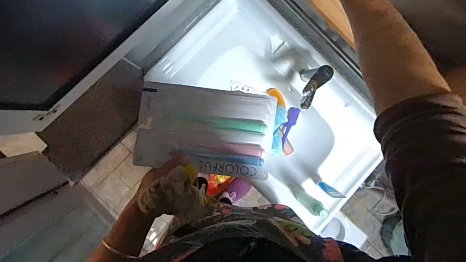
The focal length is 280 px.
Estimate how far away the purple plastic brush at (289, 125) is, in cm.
108.4
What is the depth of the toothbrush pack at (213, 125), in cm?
48.7
